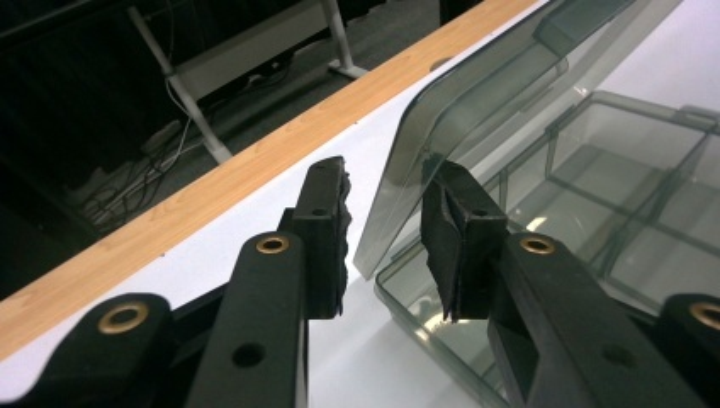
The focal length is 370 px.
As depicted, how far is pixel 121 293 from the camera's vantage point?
0.882ft

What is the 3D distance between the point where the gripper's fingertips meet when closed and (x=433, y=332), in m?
0.11

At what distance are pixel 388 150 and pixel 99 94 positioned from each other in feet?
5.92

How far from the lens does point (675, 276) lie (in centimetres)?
18.6

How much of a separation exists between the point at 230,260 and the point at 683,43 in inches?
16.63

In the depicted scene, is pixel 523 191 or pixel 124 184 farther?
pixel 124 184

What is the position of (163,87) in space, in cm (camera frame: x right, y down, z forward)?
(-93.0, -55.3, 174.9)

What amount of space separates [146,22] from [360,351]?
1557mm

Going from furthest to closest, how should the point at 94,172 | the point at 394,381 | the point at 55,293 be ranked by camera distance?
the point at 94,172 > the point at 55,293 > the point at 394,381

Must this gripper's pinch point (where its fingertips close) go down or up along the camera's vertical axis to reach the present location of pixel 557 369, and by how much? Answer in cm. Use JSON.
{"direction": "down", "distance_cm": 1.7}

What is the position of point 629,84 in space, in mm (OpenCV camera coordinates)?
(222, -98, 299)

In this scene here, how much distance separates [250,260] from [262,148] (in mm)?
343

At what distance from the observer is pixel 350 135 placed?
0.34 m

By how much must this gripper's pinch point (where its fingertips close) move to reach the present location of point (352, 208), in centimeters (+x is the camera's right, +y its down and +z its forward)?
(-1.5, -0.3, 16.2)

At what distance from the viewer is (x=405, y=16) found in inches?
86.88

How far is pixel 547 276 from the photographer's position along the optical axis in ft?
0.21

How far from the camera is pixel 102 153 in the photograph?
67.46 inches

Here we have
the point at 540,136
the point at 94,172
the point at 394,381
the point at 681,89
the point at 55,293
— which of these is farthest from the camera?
the point at 94,172

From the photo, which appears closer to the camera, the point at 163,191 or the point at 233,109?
the point at 163,191

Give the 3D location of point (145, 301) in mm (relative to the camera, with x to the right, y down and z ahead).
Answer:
(-36, 16, 61)

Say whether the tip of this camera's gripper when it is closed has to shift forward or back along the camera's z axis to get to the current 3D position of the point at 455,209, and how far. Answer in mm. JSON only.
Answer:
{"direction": "back", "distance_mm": 29}

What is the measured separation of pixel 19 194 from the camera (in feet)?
3.44

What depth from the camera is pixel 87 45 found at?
59.37 inches

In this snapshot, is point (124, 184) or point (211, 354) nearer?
point (211, 354)

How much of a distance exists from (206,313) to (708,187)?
276 mm

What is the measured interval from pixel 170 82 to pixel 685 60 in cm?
150.2

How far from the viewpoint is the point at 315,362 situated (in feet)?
0.66
